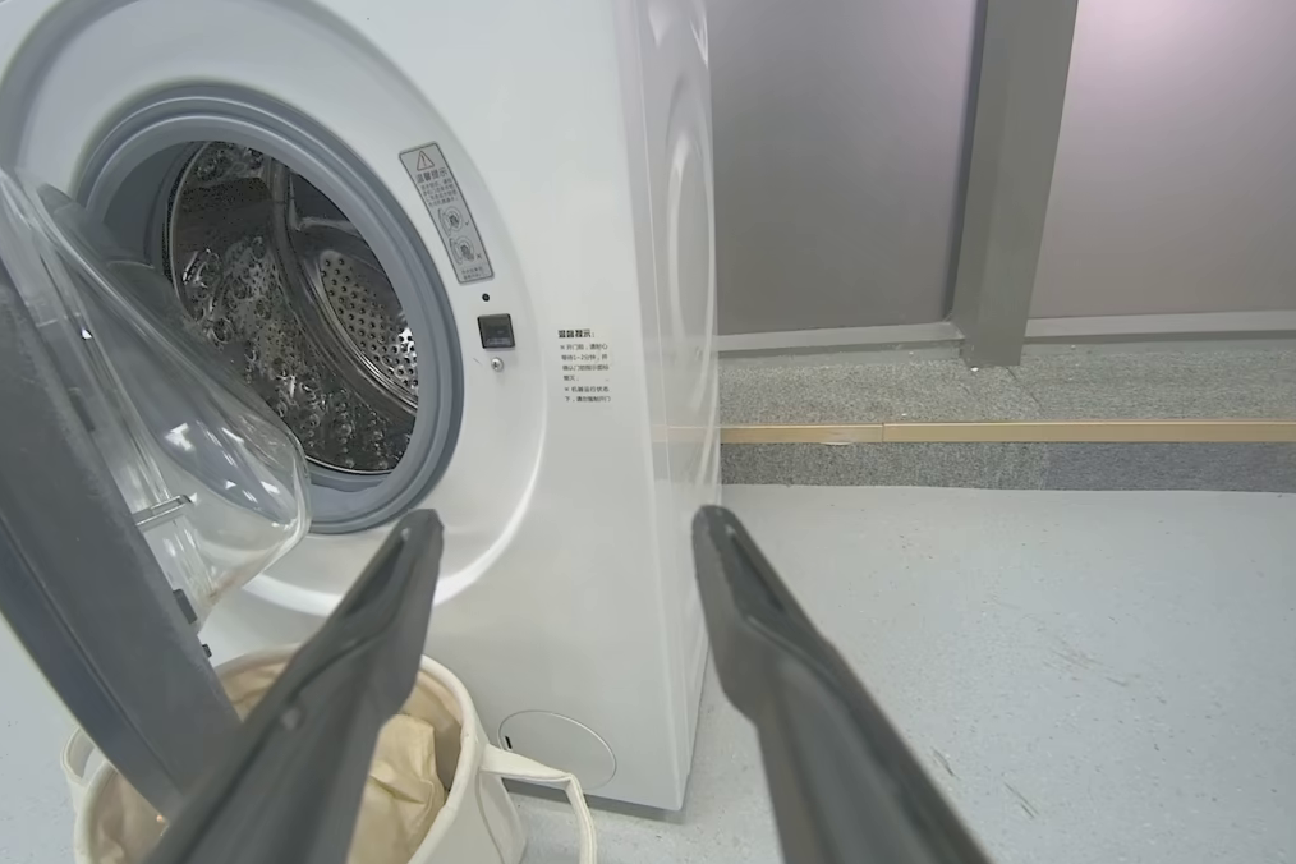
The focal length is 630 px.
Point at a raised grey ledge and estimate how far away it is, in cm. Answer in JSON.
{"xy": [1094, 384], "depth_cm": 102.9}
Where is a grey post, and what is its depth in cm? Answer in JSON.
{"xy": [1012, 170], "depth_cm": 101.3}
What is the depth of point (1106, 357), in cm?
110.5
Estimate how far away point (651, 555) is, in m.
0.441
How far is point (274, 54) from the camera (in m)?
0.371
